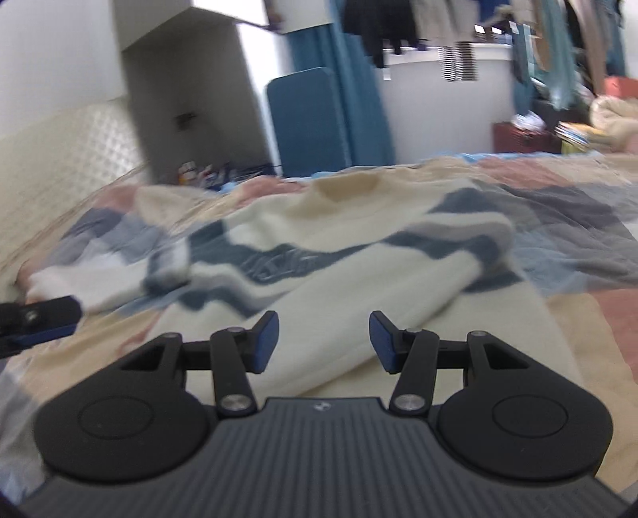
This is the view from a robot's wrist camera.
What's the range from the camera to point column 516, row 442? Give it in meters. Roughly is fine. 0.04 m or so.
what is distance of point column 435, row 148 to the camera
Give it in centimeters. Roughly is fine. 209 cm or so.
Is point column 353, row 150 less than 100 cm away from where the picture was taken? no
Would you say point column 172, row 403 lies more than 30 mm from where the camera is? yes
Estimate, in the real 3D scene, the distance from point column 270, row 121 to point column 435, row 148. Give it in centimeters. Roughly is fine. Around 133 cm.
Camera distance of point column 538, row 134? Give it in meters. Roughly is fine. 1.34 m from the camera.
